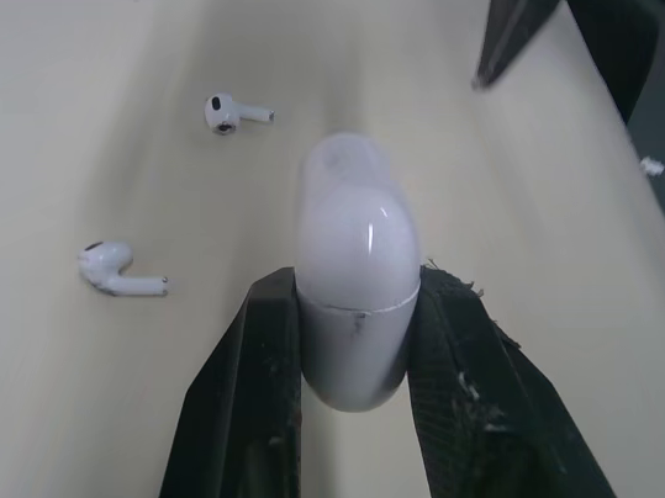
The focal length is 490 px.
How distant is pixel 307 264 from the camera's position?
0.074 metres

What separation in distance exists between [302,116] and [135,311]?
0.394ft

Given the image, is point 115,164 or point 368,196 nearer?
point 368,196

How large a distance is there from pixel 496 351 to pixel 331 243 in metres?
0.027

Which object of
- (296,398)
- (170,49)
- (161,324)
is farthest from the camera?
(170,49)

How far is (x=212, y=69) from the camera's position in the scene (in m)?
0.239

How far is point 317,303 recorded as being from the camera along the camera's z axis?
0.242ft

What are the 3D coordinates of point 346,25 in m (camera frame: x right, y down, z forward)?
(0.008, -0.134, 0.284)

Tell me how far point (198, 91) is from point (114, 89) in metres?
0.039

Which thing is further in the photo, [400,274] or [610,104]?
[610,104]

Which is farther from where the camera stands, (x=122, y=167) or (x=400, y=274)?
(x=122, y=167)

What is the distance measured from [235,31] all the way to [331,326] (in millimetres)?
237

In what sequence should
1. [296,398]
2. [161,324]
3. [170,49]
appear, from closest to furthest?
1. [296,398]
2. [161,324]
3. [170,49]

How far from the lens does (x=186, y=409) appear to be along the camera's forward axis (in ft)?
0.206

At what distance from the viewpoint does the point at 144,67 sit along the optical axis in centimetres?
23.3

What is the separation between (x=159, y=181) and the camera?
7.52 inches

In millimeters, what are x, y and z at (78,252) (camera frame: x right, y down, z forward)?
(-91, 1, 167)

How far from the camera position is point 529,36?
3.83 inches

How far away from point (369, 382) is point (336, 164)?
3.6 centimetres

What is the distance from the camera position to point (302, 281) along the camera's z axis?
0.247 ft

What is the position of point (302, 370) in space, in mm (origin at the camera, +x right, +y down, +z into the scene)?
(-5, 21, 82)

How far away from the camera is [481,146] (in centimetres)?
23.3
